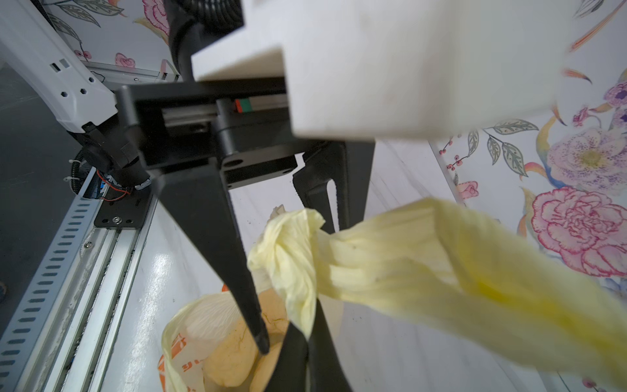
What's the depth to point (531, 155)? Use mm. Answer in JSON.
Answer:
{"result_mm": 474}
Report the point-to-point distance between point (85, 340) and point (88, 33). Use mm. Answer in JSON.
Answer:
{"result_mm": 606}
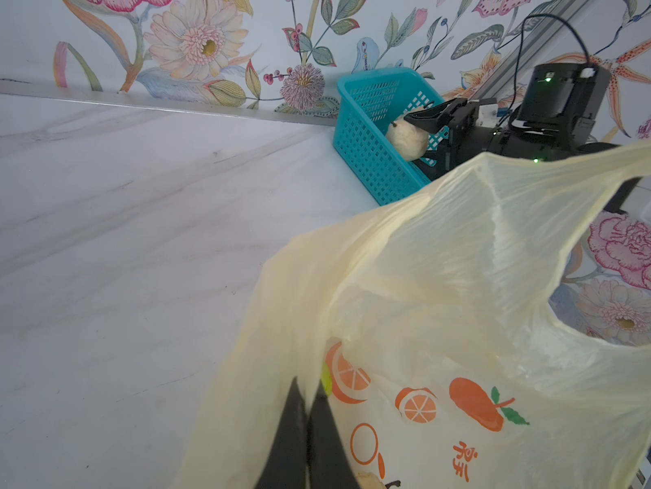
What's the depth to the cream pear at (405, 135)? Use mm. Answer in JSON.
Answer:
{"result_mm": 431}
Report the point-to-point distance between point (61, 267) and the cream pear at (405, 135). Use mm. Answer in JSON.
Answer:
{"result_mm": 457}
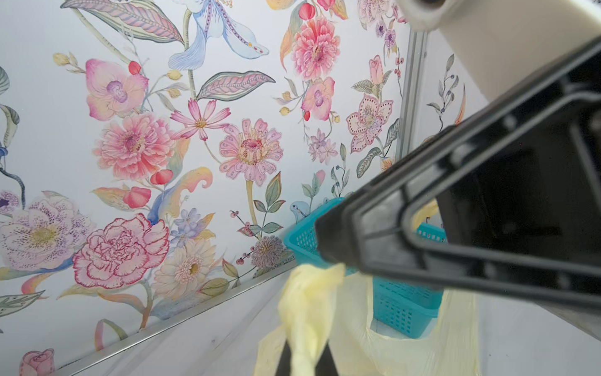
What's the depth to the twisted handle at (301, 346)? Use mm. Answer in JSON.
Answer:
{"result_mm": 81}
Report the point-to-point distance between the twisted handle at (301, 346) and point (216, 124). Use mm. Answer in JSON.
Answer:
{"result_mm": 524}
